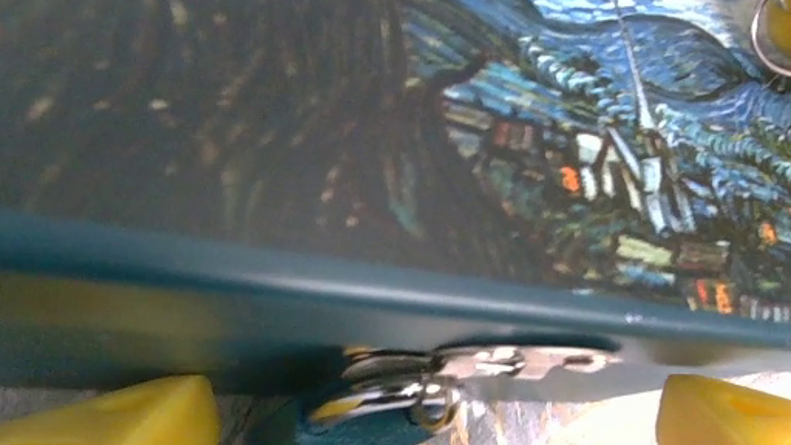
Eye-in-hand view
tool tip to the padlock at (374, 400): 1.6cm
